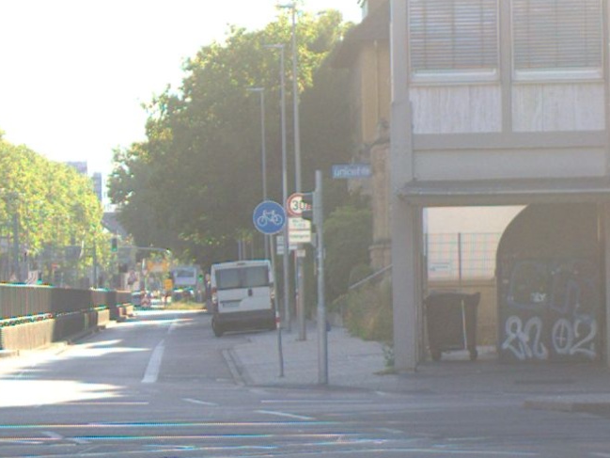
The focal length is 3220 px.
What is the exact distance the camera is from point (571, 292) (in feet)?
192

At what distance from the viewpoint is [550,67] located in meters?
55.3

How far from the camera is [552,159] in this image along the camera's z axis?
55409 mm

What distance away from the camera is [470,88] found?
55414 millimetres

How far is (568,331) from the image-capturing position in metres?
58.6
